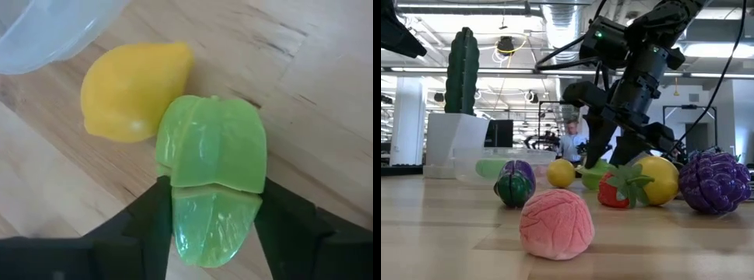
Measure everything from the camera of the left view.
The point at 36,156 is how far from the camera?
A. 185 mm B. 88 mm C. 388 mm
=> A
Find the depth of the point at 337,132.
A. 110 mm B. 36 mm C. 63 mm
=> A
Is the point at 277,190 at less than 200 mm from the camera?
A. No B. Yes
=> B
Out of the point at 294,127 and the green toy vegetable seen at 211,167, which one is the farther away?
A. the point at 294,127 B. the green toy vegetable seen at 211,167
=> A
